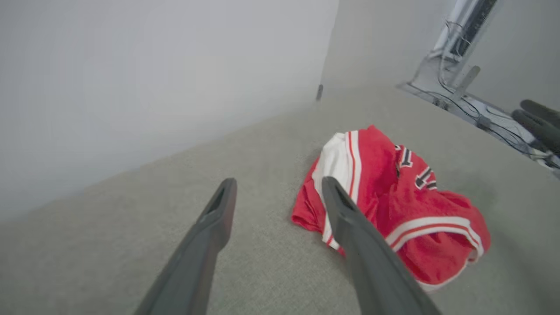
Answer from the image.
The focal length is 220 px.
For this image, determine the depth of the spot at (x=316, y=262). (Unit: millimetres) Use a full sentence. The estimated depth of the spot at (x=316, y=262) from the camera is 238mm.
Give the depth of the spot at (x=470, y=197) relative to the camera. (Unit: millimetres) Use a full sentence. The spot at (x=470, y=197) lies at roughly 332mm from the camera.
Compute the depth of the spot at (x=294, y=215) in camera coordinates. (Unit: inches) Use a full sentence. The estimated depth of the spot at (x=294, y=215) from the camera is 10.4in.
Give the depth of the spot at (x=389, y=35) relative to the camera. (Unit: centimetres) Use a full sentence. The z-distance from the camera to the spot at (x=389, y=35) is 82.5cm.
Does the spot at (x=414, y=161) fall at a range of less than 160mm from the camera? no
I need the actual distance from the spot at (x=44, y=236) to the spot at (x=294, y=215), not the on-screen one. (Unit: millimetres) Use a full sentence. Going straight from the spot at (x=44, y=236) to the spot at (x=294, y=215) covers 294mm.
